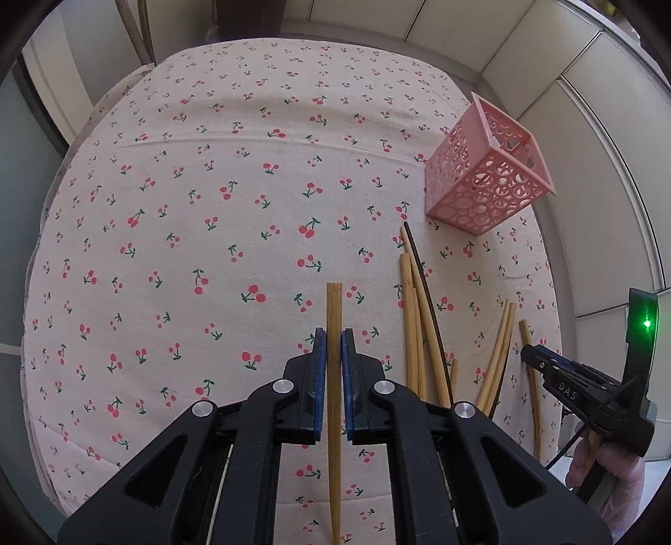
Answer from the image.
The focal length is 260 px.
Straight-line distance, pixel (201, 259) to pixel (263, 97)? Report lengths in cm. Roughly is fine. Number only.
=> 18
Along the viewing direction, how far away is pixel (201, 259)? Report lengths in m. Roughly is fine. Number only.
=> 0.17
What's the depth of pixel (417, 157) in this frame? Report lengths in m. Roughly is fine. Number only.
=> 0.25
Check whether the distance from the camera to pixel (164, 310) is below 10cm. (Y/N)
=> N
